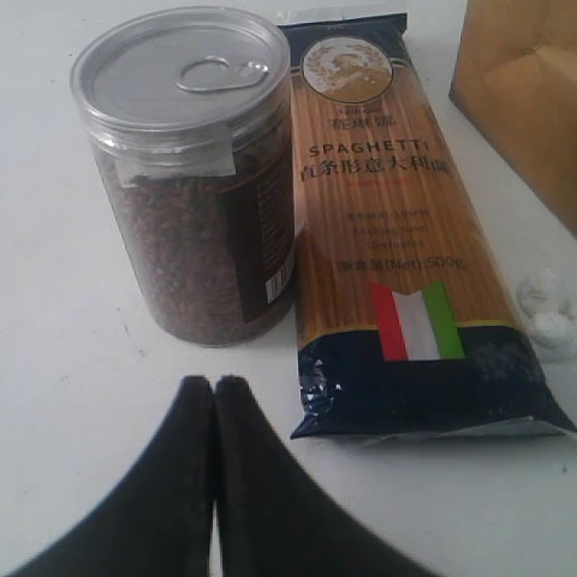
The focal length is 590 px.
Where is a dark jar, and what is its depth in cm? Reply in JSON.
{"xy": [189, 204], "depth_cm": 19.9}
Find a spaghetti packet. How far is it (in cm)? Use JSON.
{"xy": [388, 216], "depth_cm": 26.5}
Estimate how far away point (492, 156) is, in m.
0.324
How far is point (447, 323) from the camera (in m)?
0.227
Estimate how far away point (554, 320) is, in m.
0.233
